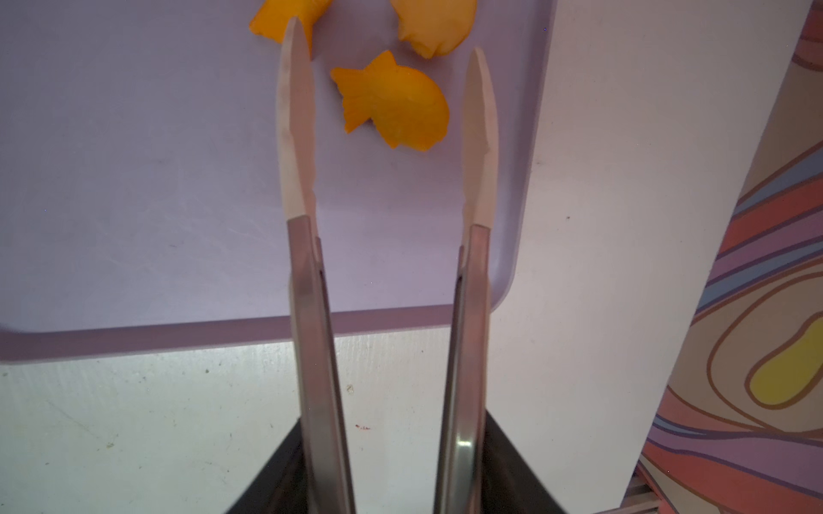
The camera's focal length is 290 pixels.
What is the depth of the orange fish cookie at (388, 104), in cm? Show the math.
True size: about 5.2 cm
Opposite edges: (344, 116), (441, 91)
Apparent size = sqrt((441 - 344)^2 + (116 - 91)^2) = 100 px
Distance = focal length * true size / apparent size = 290 * 5.2 / 100 = 15.1 cm
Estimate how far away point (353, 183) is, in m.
0.169
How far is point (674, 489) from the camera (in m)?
0.334
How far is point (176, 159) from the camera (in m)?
0.146
